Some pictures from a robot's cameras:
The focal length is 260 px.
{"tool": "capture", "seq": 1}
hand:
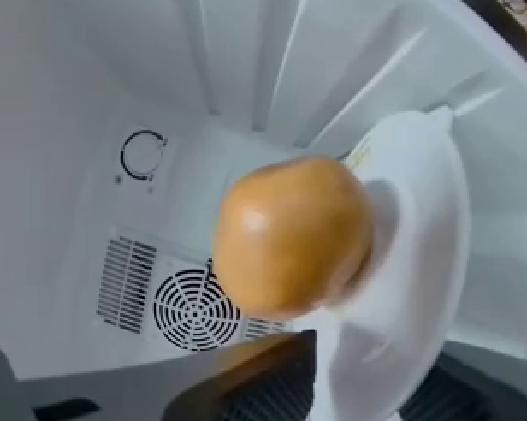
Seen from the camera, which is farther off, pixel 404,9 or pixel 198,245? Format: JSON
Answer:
{"answer": "pixel 198,245"}
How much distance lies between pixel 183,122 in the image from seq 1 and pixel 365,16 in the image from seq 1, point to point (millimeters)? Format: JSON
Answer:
{"answer_mm": 213}
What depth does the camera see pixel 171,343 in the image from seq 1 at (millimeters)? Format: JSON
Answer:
{"answer_mm": 249}
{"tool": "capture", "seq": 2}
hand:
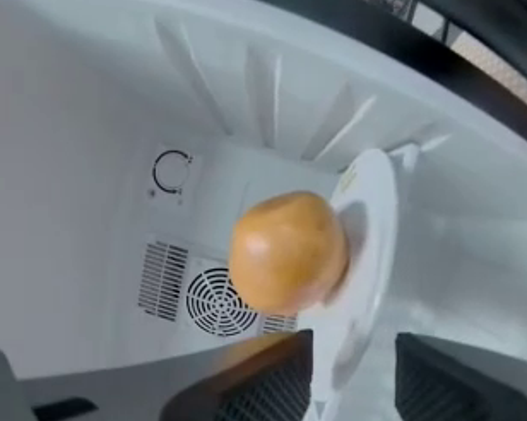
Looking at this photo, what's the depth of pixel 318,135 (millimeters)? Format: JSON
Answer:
{"answer_mm": 170}
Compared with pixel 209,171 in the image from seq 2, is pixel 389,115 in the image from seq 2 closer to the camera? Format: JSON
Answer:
{"answer": true}
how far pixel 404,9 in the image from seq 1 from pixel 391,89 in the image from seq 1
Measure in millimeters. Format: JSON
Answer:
{"answer_mm": 47}
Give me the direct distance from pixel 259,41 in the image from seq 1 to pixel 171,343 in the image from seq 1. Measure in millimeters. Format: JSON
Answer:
{"answer_mm": 263}
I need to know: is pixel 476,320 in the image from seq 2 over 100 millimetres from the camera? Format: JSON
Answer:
{"answer": true}
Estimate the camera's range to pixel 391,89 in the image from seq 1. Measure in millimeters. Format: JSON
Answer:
{"answer_mm": 105}
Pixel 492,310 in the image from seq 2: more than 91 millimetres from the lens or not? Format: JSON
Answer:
{"answer": true}
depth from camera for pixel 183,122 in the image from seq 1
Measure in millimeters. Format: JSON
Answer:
{"answer_mm": 254}
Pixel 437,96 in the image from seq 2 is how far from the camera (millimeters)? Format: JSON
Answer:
{"answer_mm": 80}
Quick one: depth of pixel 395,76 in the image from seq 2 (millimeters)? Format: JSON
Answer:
{"answer_mm": 80}
